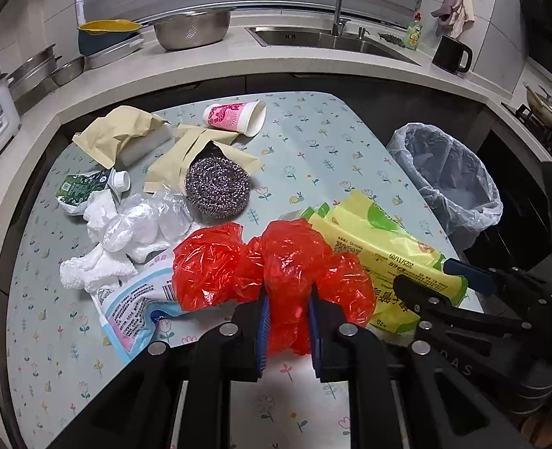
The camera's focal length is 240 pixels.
What distance separates the sink at 326,40 from the camera?
[A] 135.5 centimetres
[B] 79.1 centimetres

[B]

Does the surface at 197,157 appear closer to the camera than the crumpled red plastic bag at 276,269 in this picture?
[A] Yes
[B] No

[B]

How far into the scene is the floral tablecloth at 318,152, counting from the camera?
[A] 161.2 centimetres
[B] 74.1 centimetres
[C] 34.1 centimetres

[C]

Tell me: the blue-white wrapper at 132,307 or the steel scourer at 218,187, which is nearer the camera?
[A] the steel scourer
[B] the blue-white wrapper

[B]

What's the camera depth reading for the black mug at 452,53?
[A] 59.6 centimetres
[B] 93.3 centimetres

[A]

How far do you reckon the steel scourer at 218,187 is from the black mug at 452,53?
[A] 206.8 centimetres
[B] 110.7 centimetres

[B]

Along the viewing direction, how far away is the surface at 390,227?
[A] 29.3 centimetres
[B] 16.3 centimetres

[B]

what is distance of the pink paper cup at 235,115 to the camera
[A] 71.2 centimetres
[B] 22.0 centimetres
[C] 48.2 centimetres
[D] 32.6 centimetres

[D]

